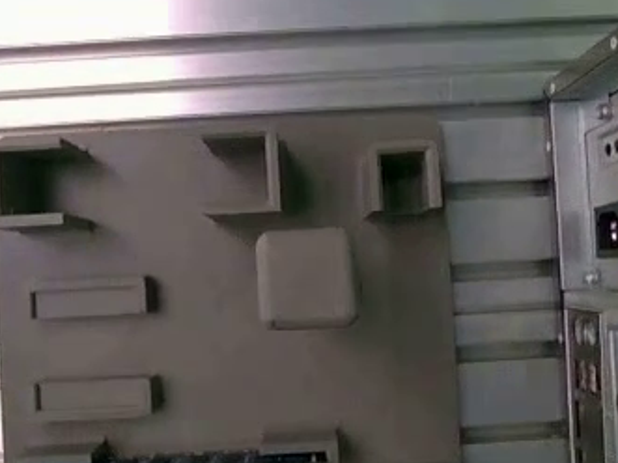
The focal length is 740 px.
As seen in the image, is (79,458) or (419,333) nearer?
(79,458)

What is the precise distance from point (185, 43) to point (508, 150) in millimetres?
167

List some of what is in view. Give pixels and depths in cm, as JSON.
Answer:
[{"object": "grey tray", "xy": [206, 353], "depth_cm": 35.0}]

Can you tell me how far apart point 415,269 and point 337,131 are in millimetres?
76

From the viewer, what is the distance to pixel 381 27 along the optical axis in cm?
36.5

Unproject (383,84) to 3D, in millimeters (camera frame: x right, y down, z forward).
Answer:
(37, -72, 363)

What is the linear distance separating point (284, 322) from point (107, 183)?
17.3cm

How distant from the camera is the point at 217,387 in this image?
0.349 m

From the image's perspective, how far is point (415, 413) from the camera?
350mm

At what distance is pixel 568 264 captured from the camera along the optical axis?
0.350 m

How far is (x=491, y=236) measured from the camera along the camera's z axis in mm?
361

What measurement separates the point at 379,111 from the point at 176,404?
0.172 meters

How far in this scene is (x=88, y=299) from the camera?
343 millimetres

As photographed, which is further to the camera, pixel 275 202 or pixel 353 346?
pixel 353 346

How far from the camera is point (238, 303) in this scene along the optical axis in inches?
13.83

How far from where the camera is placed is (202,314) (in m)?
0.351

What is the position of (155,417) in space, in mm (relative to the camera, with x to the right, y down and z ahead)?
(-72, 88, 349)

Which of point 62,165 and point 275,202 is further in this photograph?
point 62,165
